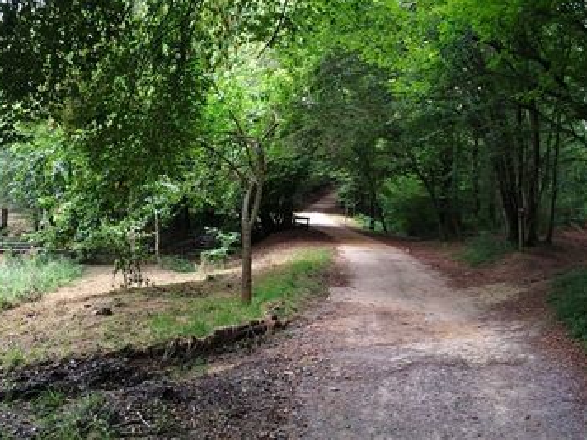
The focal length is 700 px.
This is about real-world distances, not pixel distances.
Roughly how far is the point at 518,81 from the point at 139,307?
347 inches

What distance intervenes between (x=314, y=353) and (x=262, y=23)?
14.7 ft

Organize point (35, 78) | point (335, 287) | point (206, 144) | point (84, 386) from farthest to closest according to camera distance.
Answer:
1. point (335, 287)
2. point (206, 144)
3. point (84, 386)
4. point (35, 78)

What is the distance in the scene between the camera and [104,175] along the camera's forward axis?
7875 millimetres

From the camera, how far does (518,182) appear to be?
20164 mm

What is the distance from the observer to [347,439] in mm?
6375

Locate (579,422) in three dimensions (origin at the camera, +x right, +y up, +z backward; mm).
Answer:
(2627, -1862, -6267)

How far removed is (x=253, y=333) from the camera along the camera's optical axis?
1068 cm

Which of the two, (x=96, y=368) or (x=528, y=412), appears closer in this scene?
(x=528, y=412)

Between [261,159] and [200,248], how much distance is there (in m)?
16.6

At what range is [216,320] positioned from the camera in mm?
11936

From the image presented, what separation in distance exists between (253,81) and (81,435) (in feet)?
26.0

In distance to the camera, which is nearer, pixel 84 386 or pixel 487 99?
pixel 84 386

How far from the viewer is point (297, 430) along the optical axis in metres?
6.70

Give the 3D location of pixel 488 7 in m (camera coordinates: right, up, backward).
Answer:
(2.73, 2.97, -9.62)

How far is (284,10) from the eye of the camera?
7113 millimetres

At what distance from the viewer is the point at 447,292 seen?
14984 mm

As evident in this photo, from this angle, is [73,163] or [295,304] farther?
[295,304]

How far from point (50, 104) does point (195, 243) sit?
24.7 m

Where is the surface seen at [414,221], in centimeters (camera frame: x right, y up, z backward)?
(582, -8, -3322)

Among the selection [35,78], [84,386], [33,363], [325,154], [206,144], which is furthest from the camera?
[325,154]

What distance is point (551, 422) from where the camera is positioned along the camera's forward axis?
6310mm

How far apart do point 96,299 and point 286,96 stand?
6.85m
